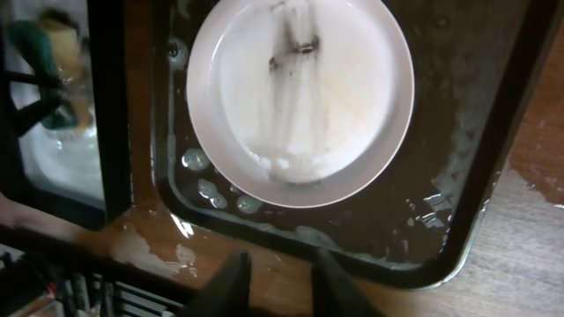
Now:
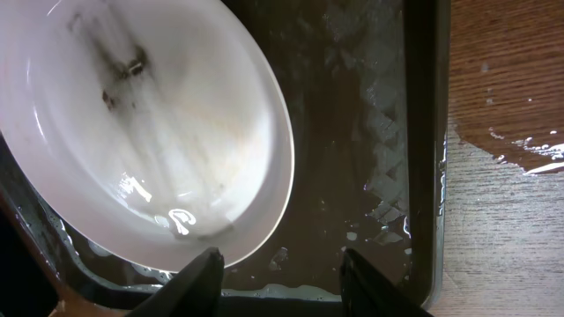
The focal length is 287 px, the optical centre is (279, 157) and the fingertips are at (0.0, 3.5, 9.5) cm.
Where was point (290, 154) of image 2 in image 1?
[397, 143]
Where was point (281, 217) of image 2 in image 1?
[364, 187]
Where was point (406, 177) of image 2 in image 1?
[463, 181]
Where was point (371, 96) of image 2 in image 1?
[462, 118]
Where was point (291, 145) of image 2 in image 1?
[401, 137]
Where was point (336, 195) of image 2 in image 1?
[409, 180]
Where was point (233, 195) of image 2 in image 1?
[332, 159]
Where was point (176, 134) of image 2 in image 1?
[313, 103]
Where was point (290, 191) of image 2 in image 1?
[383, 169]
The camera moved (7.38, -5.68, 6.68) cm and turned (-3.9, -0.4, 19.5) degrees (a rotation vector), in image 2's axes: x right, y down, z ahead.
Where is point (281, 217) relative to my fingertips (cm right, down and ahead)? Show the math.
Match in image 1: (364, 187)
Lens distortion: small
Without the rotation = (364, 187) rotated by (3.9, 0.4, -19.5) degrees = (368, 137)
Disparity in x = 368 − 281 = 87 px
Pixels from centre = 368 − 279 = 89 px
Depth = (focal length × move right − pixels from centre × move ahead) / disparity = (287 × 7.38 − 89 × 6.68) / 87 = (2118.06 − 594.52) / 87 = 1523.54 / 87 = 17.5 cm
Right of the camera = (x − centre x) × depth / focal length = (281 − 279) × 17.5 / 287 = 0.1 cm
Down from the camera = (y − centre y) × depth / focal length = (217 − 157) × 17.5 / 287 = 3.7 cm
From the fingertips = (right, down, depth) − fingertips = (0.1, 3.7, 17.5) − (0.0, 3.5, 9.5) = (0.1, 0.2, 8.0) cm
Is that point where the fingertips would close? no
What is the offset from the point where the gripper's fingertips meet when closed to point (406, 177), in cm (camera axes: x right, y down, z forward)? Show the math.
Match in image 1: (463, 181)
Lens distortion: small
Without the rotation = (463, 181) rotated by (3.9, 0.4, -19.5) degrees = (461, 98)
Disparity in y = 98 − 177 = -79 px
Pixels from centre = 98 − 157 = -59 px
Depth = (focal length × move down − pixels from centre × move ahead) / disparity = (287 × (-5.68) − (-59) × 6.68) / (-79) = (-1630.16 − (-394.12)) / (-79) = -1236.04 / (-79) = 15.6 cm
Right of the camera = (x − centre x) × depth / focal length = (406 − 279) × 15.6 / 287 = 6.9 cm
Down from the camera = (y − centre y) × depth / focal length = (177 − 157) × 15.6 / 287 = 1.1 cm
From the fingertips = (right, down, depth) − fingertips = (6.9, 1.1, 15.6) − (0.0, 3.5, 9.5) = (6.9, -2.4, 6.1) cm
Is that point where the fingertips would close? no
